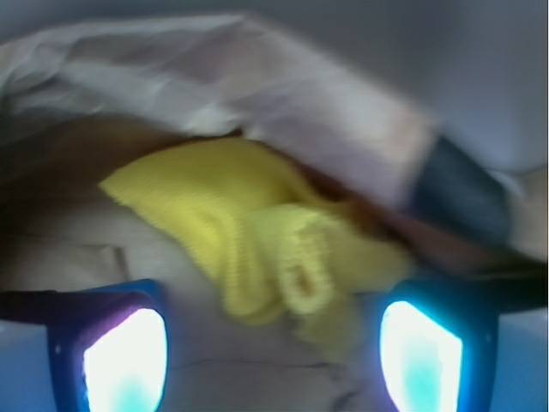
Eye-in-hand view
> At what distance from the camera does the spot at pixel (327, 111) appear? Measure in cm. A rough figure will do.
6
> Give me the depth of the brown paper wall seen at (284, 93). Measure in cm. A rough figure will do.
6
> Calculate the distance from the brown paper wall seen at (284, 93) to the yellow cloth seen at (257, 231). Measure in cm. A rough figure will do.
5
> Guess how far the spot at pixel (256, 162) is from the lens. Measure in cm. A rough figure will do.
11
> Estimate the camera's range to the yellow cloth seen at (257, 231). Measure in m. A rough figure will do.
0.10
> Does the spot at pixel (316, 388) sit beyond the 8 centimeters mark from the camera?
yes
